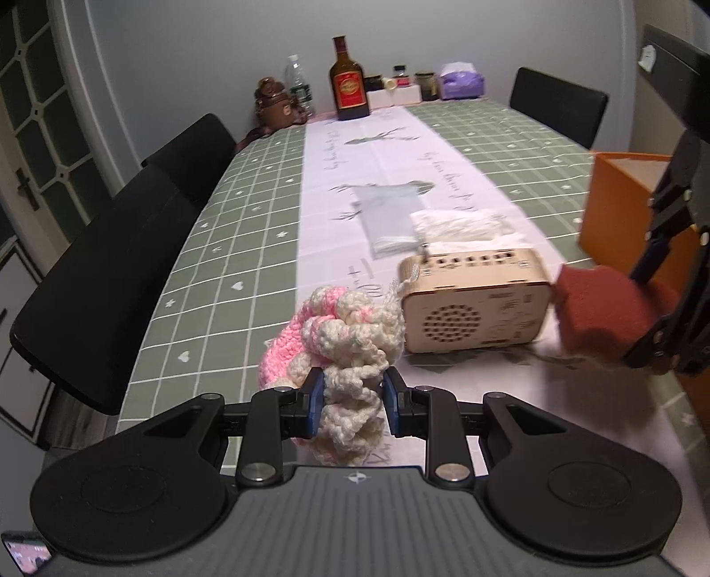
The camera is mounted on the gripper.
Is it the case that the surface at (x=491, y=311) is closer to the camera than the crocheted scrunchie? No
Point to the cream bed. I can't see the cream bed here.
